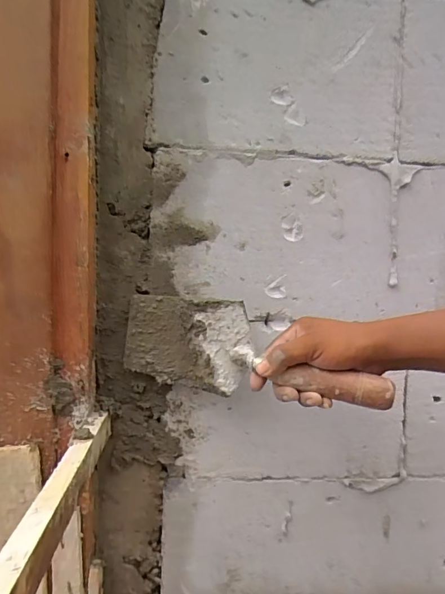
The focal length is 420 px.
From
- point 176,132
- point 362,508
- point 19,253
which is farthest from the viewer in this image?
point 362,508

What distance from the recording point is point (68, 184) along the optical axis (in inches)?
17.55

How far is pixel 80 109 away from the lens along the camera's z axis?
0.444m

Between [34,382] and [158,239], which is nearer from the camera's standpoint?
[34,382]

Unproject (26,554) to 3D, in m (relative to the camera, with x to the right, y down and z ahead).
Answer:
(-0.114, 0.150, 0.244)

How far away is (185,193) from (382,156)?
246 millimetres

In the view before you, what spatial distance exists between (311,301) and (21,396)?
35.0 centimetres

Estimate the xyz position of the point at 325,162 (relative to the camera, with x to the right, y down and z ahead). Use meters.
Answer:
(0.126, -0.164, 0.508)

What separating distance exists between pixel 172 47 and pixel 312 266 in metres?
0.309

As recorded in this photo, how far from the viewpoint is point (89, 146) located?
1.486ft

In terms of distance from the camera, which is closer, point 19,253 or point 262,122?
point 19,253

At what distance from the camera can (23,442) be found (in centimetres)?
45.2

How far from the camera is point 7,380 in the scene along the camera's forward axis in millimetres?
448

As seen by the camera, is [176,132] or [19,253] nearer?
[19,253]

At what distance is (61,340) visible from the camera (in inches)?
17.83

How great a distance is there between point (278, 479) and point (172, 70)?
1.696 feet

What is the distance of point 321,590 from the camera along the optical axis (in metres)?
0.551

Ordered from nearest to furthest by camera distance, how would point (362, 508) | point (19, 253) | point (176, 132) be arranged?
point (19, 253)
point (176, 132)
point (362, 508)

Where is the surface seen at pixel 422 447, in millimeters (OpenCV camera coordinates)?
(263, 198, 550)

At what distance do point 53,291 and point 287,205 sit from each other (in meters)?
0.287

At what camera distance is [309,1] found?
49.0cm

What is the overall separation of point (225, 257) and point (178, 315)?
3.60 inches

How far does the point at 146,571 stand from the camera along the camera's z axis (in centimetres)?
53.2
